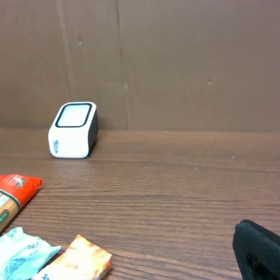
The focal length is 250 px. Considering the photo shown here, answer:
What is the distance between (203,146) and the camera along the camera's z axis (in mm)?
562

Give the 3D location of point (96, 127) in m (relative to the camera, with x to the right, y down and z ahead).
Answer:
(-0.103, -0.030, 0.590)

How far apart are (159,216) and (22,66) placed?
542mm

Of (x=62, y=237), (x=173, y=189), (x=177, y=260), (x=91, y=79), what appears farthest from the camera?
(x=91, y=79)

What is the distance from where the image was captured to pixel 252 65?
555 millimetres

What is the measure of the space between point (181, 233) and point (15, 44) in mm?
606

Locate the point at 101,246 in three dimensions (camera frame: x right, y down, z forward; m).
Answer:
(-0.051, 0.139, 0.324)

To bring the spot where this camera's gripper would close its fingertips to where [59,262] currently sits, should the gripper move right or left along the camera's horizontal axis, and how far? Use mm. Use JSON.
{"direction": "left", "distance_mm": 77}

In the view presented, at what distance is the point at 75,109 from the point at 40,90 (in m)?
0.174

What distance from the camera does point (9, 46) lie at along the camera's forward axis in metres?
0.634

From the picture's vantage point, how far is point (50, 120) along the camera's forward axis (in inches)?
28.02

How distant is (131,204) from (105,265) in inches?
5.12

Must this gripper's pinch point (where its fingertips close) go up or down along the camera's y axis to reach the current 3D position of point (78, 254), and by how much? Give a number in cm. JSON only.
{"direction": "down", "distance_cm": 9.3}

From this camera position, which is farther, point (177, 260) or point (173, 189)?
point (173, 189)

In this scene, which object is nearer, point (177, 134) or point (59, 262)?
point (59, 262)

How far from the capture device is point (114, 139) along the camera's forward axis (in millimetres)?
621

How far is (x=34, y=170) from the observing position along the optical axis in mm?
500

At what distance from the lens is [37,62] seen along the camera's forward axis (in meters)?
0.640

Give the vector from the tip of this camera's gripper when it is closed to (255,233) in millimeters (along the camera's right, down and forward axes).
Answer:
(47, -4, -9)

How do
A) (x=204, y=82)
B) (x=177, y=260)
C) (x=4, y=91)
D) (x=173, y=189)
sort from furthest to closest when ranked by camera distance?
(x=4, y=91)
(x=204, y=82)
(x=173, y=189)
(x=177, y=260)

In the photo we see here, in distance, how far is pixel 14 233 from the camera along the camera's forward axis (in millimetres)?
312

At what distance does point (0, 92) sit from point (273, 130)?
0.729 metres

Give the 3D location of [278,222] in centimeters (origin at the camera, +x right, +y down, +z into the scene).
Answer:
(18.4, 11.1, 35.5)

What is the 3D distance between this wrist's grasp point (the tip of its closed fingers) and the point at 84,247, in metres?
0.217

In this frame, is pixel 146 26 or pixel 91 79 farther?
pixel 91 79

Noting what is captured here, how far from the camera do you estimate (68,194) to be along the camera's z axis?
42.5cm

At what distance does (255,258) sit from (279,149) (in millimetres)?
511
